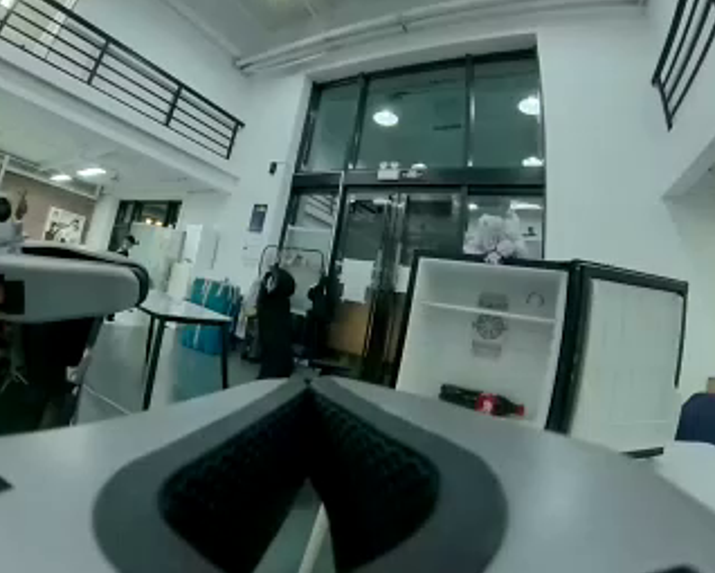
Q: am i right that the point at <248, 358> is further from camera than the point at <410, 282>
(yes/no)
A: yes
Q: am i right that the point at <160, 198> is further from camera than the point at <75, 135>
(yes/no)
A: yes
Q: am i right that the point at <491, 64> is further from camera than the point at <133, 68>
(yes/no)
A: yes
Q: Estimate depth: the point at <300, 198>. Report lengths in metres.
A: about 4.98 metres
